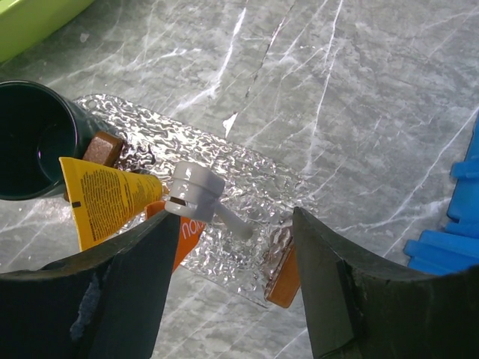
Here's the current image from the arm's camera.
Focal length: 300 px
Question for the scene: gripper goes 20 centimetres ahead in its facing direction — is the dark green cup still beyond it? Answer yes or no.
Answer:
No.
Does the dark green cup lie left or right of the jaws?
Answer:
Left.
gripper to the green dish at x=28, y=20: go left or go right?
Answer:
Left.
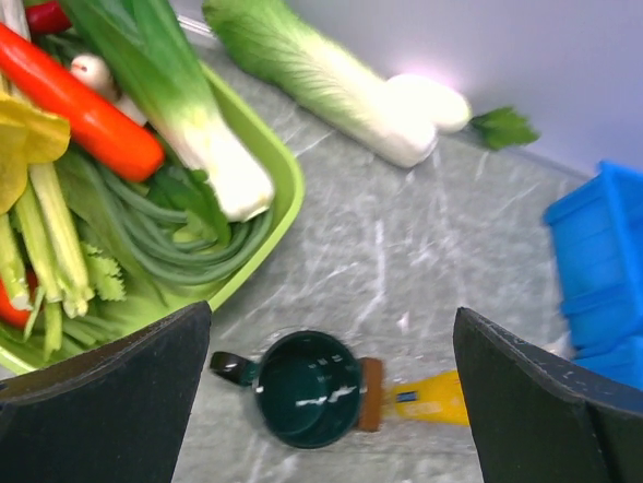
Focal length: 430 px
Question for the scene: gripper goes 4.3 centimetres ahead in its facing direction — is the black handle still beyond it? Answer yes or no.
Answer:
Yes.
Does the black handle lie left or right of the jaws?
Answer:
Left.
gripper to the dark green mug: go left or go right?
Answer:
Left.
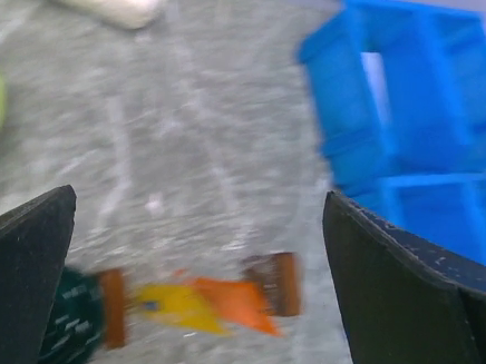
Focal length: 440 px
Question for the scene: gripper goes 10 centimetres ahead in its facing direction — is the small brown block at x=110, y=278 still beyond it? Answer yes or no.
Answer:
No.
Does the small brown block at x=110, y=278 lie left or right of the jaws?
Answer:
Left.
